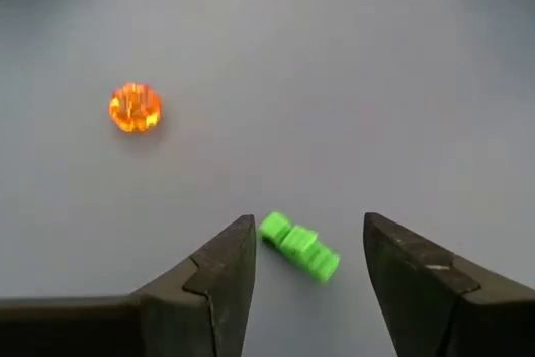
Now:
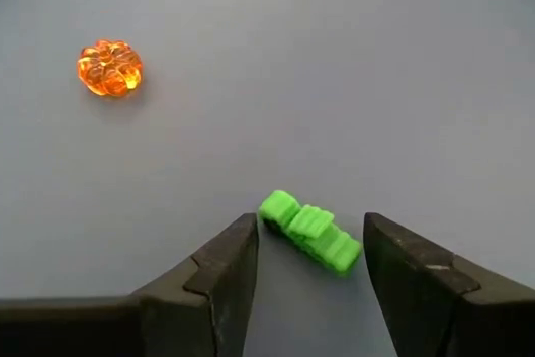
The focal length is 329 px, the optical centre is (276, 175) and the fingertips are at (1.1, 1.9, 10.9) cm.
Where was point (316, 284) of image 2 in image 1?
[303, 291]
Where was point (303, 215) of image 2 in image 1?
[293, 234]
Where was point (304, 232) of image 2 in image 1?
[294, 248]
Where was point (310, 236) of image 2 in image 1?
[299, 250]
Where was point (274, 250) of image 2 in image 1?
[269, 259]
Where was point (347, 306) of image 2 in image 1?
[332, 312]
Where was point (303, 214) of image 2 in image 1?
[294, 233]
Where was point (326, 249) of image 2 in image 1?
[311, 262]
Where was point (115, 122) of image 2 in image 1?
[138, 154]
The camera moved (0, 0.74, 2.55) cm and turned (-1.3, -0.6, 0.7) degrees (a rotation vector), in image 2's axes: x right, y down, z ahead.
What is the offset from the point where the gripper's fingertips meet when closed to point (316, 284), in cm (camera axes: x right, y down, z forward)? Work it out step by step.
In image 1: (303, 291)
Lens distortion: small
With the camera's turn undone = (303, 291) rotated by (1.3, 0.6, -0.7) degrees = (308, 282)
Parallax in x = 308 - 316 = -8 px, too small to triangulate
Depth ≈ 10.2 cm
Right of the camera = (x - centre x) * depth / focal length = (316 - 276) * 10.2 / 329 = 1.2 cm
Down from the camera = (y - centre y) * depth / focal length = (284 - 175) * 10.2 / 329 = 3.4 cm
Offset = (right, down, depth) - fingertips = (1.2, 3.4, 10.2) - (1.1, 1.9, 10.9) = (0.1, 1.5, -0.7) cm
Between the fingers? maybe
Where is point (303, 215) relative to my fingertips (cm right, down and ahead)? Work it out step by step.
In image 1: (293, 234)
Lens distortion: small
With the camera's turn undone = (293, 234) rotated by (1.3, 0.6, -0.7) degrees = (297, 226)
Parallax in y = 226 - 215 = 11 px
Pixels from centre = 226 - 175 = 51 px
Depth = (focal length * move down - pixels from centre * move ahead) / parallax = (329 * 0.74 - 51 * 2.55) / 11 = (243.46 - 130.05) / 11 = 113.41 / 11 = 10.3 cm
Right of the camera = (x - centre x) * depth / focal length = (303 - 276) * 10.3 / 329 = 0.8 cm
Down from the camera = (y - centre y) * depth / focal length = (215 - 175) * 10.3 / 329 = 1.3 cm
Offset = (right, down, depth) - fingertips = (0.8, 1.3, 10.3) - (1.1, 1.9, 10.9) = (-0.3, -0.6, -0.6) cm
Between the fingers? yes
